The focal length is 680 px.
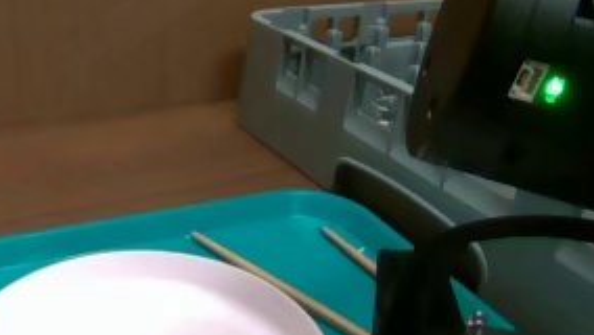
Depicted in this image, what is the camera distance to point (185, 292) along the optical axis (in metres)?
0.384

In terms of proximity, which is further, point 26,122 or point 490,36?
point 26,122

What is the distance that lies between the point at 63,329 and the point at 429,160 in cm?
26.4

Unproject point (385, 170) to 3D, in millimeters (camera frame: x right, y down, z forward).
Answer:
(60, 3, 499)

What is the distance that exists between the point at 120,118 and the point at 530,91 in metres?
0.550

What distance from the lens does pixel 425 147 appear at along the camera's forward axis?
5.73 inches

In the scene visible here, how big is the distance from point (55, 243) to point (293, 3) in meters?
0.394

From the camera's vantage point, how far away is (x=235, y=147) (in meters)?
0.606

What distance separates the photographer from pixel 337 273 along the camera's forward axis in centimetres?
44.1

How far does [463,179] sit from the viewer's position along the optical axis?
450 millimetres

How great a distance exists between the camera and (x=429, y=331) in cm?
21.4

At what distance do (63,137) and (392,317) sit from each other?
17.25 inches

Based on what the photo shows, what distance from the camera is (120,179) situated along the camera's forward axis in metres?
0.527

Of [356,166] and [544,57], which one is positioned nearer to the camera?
[544,57]

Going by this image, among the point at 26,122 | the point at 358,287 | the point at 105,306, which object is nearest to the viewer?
the point at 105,306

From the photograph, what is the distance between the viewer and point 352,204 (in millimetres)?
498

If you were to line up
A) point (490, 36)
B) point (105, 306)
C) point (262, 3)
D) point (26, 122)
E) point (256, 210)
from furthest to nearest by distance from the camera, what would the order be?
point (262, 3), point (26, 122), point (256, 210), point (105, 306), point (490, 36)

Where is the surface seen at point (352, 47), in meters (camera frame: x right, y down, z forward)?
(0.052, -0.118, 0.702)

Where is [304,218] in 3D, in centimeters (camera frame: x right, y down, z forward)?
(0.4, 3.8, 50.0)

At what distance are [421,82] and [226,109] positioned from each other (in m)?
0.532

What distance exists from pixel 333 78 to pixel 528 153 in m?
0.407

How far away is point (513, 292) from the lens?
41.8 cm

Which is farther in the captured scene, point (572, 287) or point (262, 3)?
point (262, 3)
